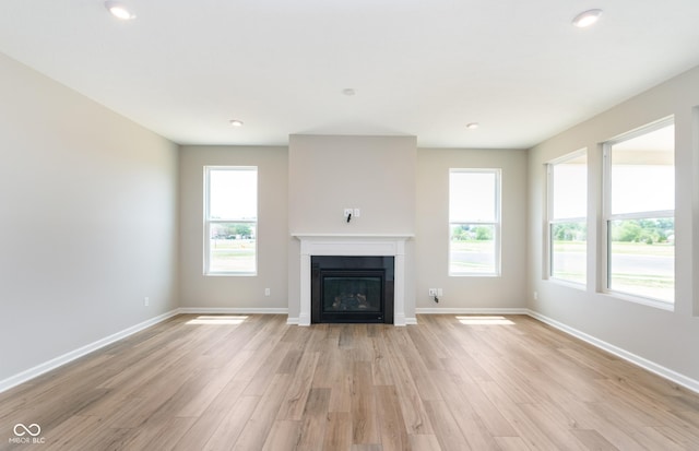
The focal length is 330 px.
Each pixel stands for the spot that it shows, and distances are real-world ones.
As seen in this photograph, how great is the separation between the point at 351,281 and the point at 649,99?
3.77m

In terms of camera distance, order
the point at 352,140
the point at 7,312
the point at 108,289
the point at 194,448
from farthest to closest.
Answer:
the point at 352,140 → the point at 108,289 → the point at 7,312 → the point at 194,448

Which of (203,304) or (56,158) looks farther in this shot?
(203,304)

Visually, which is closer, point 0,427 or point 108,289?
point 0,427

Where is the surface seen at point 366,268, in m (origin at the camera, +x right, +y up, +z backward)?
(0.24, -0.60, -4.61)

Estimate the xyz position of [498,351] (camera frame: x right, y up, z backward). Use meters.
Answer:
(1.60, -1.35, -3.49)

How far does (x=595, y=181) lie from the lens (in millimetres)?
3732

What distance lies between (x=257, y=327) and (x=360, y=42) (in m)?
3.60

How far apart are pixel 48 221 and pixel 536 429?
4.17 m

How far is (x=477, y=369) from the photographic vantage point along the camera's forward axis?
9.87ft

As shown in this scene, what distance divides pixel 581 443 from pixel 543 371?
1103 mm

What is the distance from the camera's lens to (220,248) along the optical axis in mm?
5219

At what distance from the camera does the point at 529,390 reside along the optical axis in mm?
2604

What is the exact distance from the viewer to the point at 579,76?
2.80 meters

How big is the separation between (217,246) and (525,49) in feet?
15.5

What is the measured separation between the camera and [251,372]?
2.91 m

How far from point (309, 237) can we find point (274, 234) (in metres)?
0.87

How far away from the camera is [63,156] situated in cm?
304

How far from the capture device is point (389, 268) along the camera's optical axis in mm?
4609

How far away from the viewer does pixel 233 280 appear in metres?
5.14

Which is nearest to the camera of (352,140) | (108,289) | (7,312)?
(7,312)

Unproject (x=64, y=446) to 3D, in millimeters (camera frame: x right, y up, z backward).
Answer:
(-1651, -1280, -1887)

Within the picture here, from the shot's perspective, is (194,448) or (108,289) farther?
(108,289)
